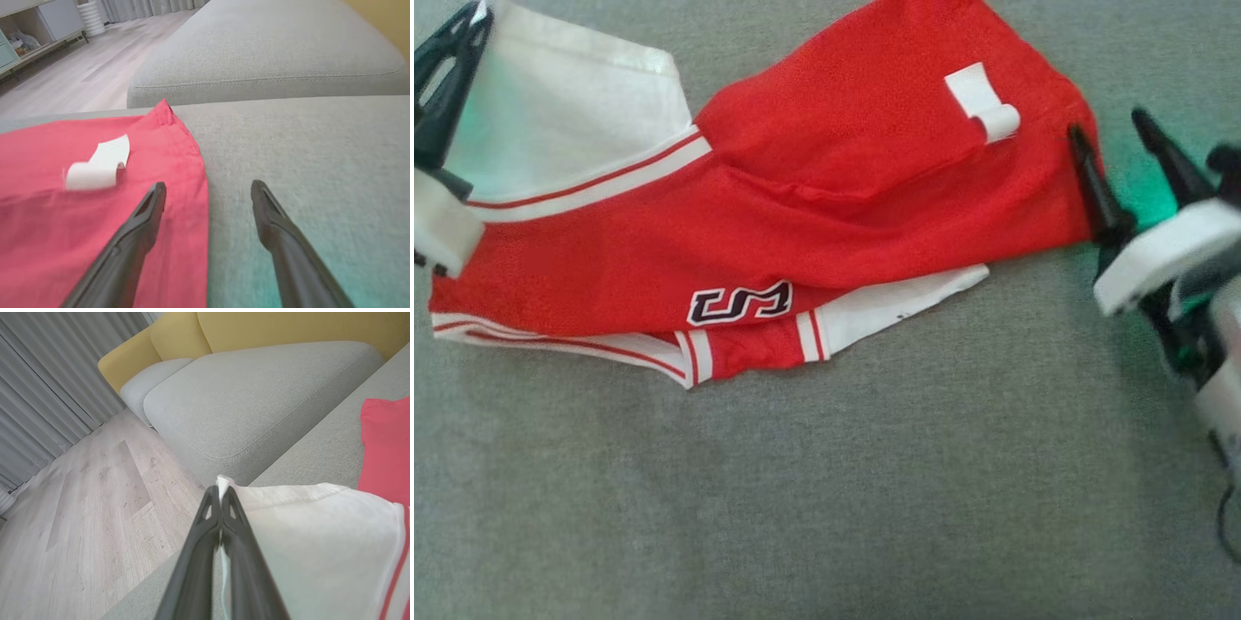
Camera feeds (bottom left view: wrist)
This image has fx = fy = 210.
Which one is deeper in the image, the yellow backrest seen at x=288, y=329 or the spot at pixel x=123, y=425? the spot at pixel x=123, y=425
Is the spot at pixel x=84, y=549 further back in the scene than the spot at pixel x=85, y=422? (yes/no) no
I need to know: is the spot at pixel x=28, y=371 over 4 meters from the camera? (yes/no) no
Okay, how far behind the spot at pixel x=161, y=402 does the spot at pixel x=60, y=390 sit? approx. 1.87 meters
What is the depth value of the spot at pixel x=119, y=470? approx. 1.60 meters
What distance is there between the yellow backrest seen at x=288, y=329 and the spot at pixel x=123, y=425? approx. 2.17 meters
